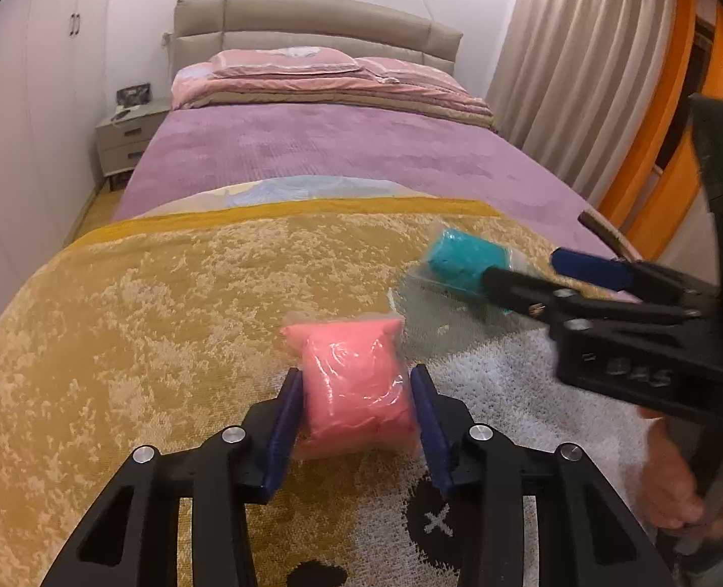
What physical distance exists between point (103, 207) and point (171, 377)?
1.88 metres

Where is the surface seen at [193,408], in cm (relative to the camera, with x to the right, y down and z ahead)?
(-7.1, 4.8, 11.1)

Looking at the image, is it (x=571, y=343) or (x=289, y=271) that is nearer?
(x=571, y=343)

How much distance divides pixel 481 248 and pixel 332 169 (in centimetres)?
60.9

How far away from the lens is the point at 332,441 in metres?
0.10

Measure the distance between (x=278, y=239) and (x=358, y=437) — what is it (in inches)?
5.05

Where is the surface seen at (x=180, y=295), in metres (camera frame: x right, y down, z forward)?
(-0.096, 0.001, 0.144)

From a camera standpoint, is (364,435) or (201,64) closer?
(364,435)

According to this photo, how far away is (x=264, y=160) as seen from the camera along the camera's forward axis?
689mm

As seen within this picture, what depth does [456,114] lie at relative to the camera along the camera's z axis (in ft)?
4.78

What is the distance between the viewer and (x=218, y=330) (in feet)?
0.45

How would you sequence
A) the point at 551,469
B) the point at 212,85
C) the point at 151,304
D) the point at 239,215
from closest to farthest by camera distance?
the point at 551,469 → the point at 151,304 → the point at 239,215 → the point at 212,85

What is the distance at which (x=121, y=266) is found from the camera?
145mm

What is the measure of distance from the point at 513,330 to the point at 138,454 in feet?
0.63

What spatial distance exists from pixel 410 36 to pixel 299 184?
2151 millimetres

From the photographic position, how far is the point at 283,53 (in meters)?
1.11

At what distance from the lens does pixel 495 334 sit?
169 millimetres

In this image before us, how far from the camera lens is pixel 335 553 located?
0.278 feet

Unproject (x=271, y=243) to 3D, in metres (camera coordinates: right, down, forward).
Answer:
(-0.054, -0.030, 0.181)

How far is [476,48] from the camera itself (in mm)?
1818

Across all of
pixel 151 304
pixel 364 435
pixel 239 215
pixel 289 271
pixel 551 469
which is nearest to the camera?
pixel 551 469

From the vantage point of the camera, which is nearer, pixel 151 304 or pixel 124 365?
pixel 124 365

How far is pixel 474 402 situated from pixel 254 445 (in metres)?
0.11
